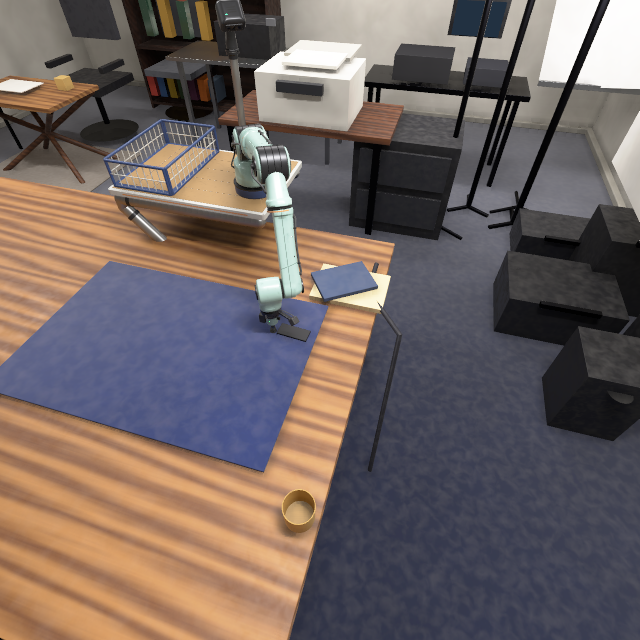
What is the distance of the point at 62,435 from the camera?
3.734 ft

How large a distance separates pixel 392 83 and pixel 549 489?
305.7 centimetres

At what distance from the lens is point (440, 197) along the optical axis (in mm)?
2782

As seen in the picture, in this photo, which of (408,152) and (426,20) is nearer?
(408,152)

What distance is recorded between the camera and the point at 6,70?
444.7 cm

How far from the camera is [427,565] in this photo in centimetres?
156.1

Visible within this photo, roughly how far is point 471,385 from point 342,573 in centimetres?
113.1

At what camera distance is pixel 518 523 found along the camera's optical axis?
1.666 m

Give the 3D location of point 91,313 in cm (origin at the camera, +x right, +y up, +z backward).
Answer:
(-83.4, 2.4, -145.0)

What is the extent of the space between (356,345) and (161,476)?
710 mm

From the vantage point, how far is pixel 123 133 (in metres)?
4.255

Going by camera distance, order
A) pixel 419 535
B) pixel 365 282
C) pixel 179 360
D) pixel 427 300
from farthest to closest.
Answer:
pixel 427 300 → pixel 419 535 → pixel 365 282 → pixel 179 360

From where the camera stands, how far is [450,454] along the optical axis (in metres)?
1.871

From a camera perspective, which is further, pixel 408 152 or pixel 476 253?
pixel 476 253

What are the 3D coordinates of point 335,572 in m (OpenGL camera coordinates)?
(0.060, -0.981, -1.545)

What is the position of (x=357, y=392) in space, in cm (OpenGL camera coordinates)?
(19.9, -38.4, -210.4)

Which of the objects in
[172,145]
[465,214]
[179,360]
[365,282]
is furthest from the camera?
[465,214]

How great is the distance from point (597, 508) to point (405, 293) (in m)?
1.486

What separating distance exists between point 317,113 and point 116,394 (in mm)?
2160

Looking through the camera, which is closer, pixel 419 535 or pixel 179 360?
pixel 179 360

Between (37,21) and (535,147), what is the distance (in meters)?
5.841

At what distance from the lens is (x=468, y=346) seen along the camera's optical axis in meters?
2.319

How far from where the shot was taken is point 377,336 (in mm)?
2371
